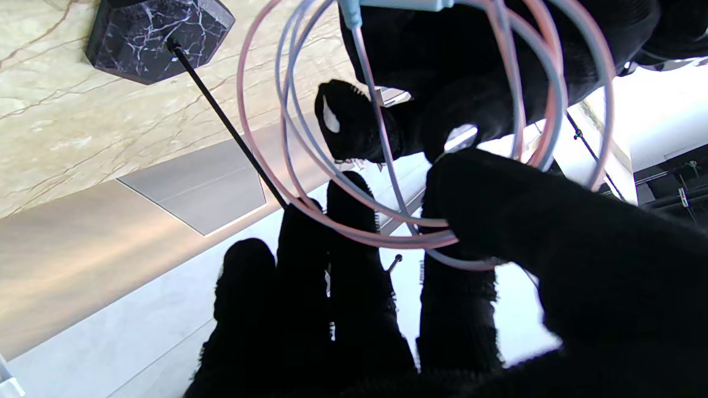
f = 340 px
How far is the surface at (145, 294) beyond the surface at (583, 86) as seen from the camera? Use inches.

~11.6 inches

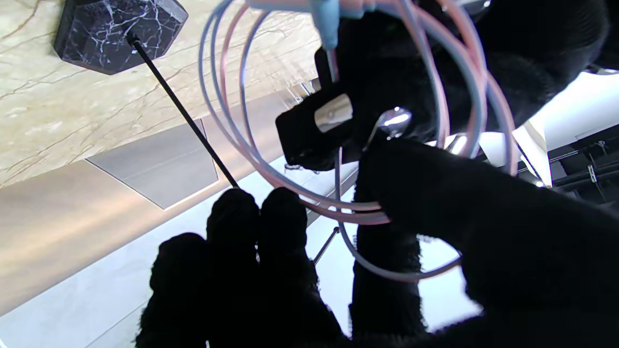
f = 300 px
How far is the surface at (586, 138) beyond the surface at (178, 63) as seen from the camera? Use inches.

~127.0 inches

